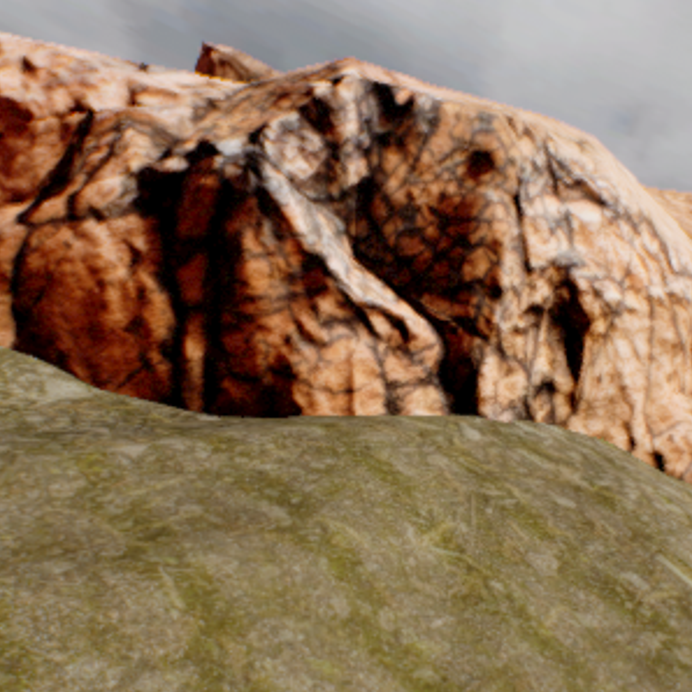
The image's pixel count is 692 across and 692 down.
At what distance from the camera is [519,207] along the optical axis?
86.8 ft

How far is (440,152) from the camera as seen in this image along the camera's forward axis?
27.6 meters

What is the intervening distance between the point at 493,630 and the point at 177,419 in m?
13.7

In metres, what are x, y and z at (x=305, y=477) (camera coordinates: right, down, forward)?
(-0.91, 3.23, 18.07)

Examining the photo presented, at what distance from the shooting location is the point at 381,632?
1308 cm

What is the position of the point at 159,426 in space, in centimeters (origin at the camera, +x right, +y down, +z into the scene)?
(-524, 241, 2221)

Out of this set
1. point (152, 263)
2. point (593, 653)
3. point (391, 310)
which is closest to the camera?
point (593, 653)

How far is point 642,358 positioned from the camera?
27904 mm

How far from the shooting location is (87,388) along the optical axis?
26.5 metres

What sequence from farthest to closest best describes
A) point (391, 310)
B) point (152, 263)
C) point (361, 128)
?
point (361, 128), point (152, 263), point (391, 310)

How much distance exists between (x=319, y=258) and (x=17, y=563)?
14.5 meters

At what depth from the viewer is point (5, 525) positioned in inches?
573

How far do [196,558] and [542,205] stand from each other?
60.4 ft

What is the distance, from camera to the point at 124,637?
11.4m

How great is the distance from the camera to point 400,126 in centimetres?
2826

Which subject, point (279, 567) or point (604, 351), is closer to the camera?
point (279, 567)

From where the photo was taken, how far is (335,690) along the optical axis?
11.3 meters

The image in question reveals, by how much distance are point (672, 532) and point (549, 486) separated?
3663 mm

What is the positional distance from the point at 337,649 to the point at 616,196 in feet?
73.0

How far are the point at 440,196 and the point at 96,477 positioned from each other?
15.6 m

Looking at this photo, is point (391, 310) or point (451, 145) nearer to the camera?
point (391, 310)

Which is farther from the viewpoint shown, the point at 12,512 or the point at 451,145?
the point at 451,145

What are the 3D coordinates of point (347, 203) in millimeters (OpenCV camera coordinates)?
(227, -5016, 27804)
